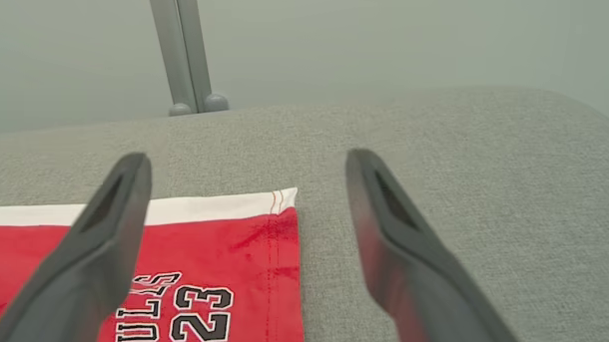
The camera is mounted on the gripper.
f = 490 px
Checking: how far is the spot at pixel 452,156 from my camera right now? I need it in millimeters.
Approximately 388 millimeters.
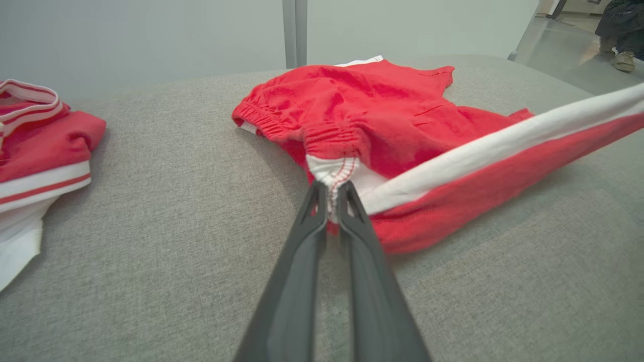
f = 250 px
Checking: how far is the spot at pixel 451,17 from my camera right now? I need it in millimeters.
Approximately 759 millimeters.
